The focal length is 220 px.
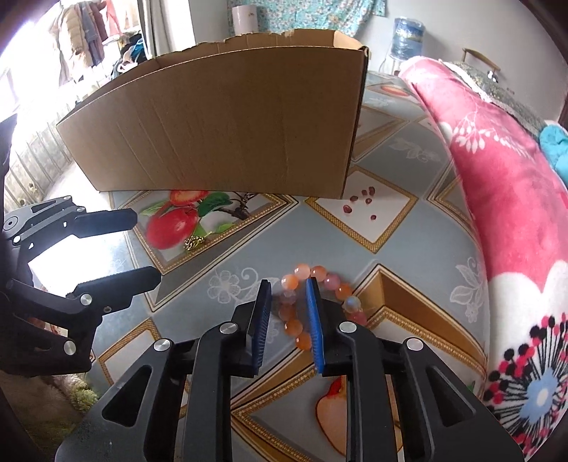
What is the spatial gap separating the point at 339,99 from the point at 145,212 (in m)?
0.18

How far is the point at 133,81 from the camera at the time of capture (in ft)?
0.28

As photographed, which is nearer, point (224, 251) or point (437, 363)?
point (437, 363)

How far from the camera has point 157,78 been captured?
8.6 cm

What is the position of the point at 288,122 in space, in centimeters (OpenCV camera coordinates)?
(-0.1, -6.4, 11.4)

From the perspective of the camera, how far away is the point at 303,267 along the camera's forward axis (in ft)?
0.43

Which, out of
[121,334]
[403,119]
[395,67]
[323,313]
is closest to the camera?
[323,313]

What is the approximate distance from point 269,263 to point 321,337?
0.238 feet

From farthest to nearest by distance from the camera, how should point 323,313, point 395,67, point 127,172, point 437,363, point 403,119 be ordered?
1. point 395,67
2. point 403,119
3. point 127,172
4. point 323,313
5. point 437,363

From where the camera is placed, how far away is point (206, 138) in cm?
12.8

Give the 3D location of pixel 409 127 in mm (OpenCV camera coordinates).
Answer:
(152, -135, 224)

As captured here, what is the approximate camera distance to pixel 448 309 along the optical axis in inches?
4.04

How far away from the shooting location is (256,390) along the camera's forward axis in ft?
0.31

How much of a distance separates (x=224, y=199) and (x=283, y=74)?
111 mm

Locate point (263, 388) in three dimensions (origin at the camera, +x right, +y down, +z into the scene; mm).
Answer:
(-14, 84, 96)

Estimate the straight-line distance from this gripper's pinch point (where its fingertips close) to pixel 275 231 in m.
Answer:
0.05

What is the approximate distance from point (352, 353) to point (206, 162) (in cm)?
15.1

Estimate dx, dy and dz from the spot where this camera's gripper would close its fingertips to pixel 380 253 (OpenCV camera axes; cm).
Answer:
(5.9, -2.3, 0.6)

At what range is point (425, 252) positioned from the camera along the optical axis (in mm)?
130

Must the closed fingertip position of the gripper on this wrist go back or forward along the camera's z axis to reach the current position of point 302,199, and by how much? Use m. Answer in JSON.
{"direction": "forward", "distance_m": 0.039}

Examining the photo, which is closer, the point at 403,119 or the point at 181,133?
the point at 181,133

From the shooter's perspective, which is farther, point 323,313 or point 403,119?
point 403,119

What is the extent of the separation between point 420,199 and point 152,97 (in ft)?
0.69

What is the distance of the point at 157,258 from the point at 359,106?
0.17m

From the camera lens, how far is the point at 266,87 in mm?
95

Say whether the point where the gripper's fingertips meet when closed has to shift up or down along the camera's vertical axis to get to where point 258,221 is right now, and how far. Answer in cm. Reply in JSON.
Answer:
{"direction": "up", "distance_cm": 4.6}

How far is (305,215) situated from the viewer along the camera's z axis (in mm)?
159
